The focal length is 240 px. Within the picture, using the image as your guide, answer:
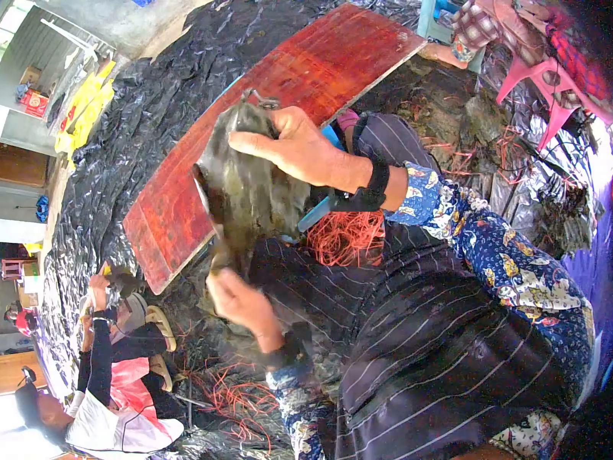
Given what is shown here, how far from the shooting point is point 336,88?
0.402 meters

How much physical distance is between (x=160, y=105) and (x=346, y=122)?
1113 millimetres

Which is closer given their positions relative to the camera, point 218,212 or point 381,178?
point 381,178

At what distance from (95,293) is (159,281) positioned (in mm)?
412

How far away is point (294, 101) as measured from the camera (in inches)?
16.47

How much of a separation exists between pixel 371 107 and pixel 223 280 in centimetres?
82.9

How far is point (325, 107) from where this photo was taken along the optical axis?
1.326 feet

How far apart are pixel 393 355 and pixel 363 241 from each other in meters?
0.610

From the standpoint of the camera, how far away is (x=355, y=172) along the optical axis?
0.236 m

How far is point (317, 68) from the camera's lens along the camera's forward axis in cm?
41.5

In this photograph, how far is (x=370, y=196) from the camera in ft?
0.849

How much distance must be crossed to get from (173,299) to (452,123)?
147.7 centimetres

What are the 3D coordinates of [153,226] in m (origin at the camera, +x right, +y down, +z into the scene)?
(-0.368, -0.008, 0.484)

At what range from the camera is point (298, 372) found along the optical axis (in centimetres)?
34.6

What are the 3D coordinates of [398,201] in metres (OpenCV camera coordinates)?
(0.109, -0.034, 0.265)

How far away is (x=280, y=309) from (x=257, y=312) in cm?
9.8

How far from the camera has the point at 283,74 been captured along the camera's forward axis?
429 millimetres

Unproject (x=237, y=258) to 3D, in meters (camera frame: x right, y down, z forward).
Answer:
(-0.110, 0.047, 0.366)

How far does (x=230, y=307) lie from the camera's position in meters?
0.320
